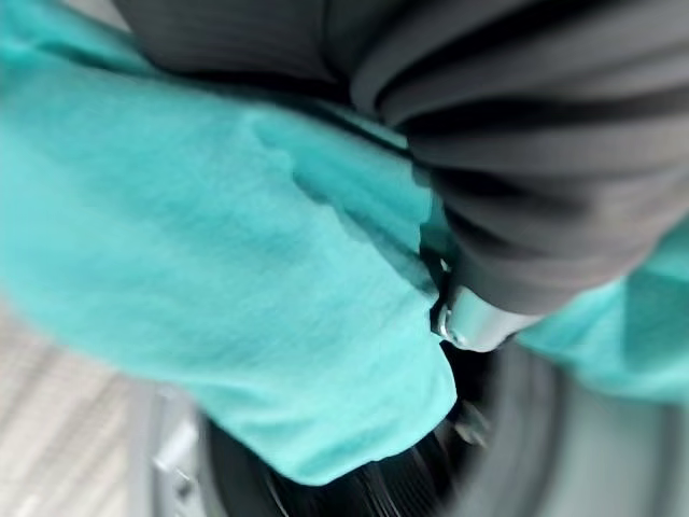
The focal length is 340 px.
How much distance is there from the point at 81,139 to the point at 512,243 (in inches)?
3.71

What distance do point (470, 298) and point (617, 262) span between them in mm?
30

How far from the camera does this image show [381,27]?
5.2 cm

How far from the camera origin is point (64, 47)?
7.4cm

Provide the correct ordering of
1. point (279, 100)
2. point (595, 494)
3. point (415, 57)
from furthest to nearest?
point (595, 494)
point (279, 100)
point (415, 57)

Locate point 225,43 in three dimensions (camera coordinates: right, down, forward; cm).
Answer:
(-2.5, -4.6, 6.5)

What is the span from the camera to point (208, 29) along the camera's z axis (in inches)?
2.43

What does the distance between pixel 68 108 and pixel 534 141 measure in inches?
3.63

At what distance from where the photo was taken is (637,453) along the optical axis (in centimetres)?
13.2

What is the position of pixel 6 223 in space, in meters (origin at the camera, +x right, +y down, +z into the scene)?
(-0.101, -0.016, 0.097)

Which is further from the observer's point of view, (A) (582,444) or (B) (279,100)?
(A) (582,444)

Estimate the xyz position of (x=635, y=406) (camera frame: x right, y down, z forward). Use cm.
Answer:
(12.0, 5.4, 14.1)

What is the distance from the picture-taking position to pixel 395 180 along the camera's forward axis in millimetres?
78

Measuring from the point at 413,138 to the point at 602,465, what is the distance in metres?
0.157

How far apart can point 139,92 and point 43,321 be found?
0.072 m

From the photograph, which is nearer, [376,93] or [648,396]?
[376,93]

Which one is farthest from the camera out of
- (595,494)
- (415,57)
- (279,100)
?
(595,494)

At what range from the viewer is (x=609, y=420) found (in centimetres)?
14.7

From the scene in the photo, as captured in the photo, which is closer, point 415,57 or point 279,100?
point 415,57

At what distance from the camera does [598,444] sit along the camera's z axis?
0.482 ft

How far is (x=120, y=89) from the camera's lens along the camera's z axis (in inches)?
2.93

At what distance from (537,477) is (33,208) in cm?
21.4

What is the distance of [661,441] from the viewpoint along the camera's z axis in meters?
0.129
